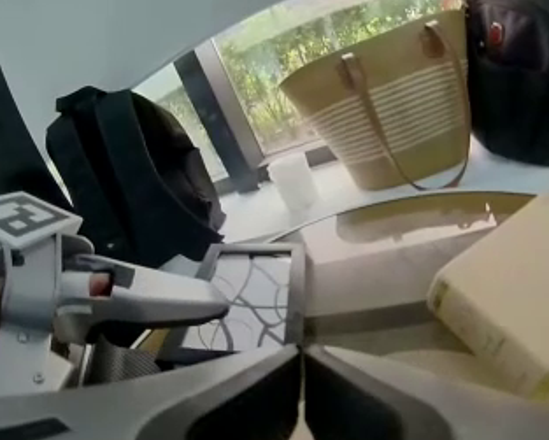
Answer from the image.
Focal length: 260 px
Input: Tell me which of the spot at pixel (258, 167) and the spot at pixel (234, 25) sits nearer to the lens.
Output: Between the spot at pixel (258, 167) and the spot at pixel (234, 25), the one closer to the camera is the spot at pixel (234, 25).
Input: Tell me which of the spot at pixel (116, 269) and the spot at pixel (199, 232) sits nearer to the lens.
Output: Between the spot at pixel (116, 269) and the spot at pixel (199, 232), the one closer to the camera is the spot at pixel (116, 269).
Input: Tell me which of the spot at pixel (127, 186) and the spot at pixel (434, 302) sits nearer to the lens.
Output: Between the spot at pixel (127, 186) and the spot at pixel (434, 302), the one closer to the camera is the spot at pixel (434, 302).
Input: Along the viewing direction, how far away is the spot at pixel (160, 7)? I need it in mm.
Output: The estimated depth of the spot at pixel (160, 7) from the camera is 504 millimetres.
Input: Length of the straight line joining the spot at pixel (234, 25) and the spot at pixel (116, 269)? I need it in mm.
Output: The estimated distance from the spot at pixel (116, 269) to the spot at pixel (234, 25) is 559 millimetres.
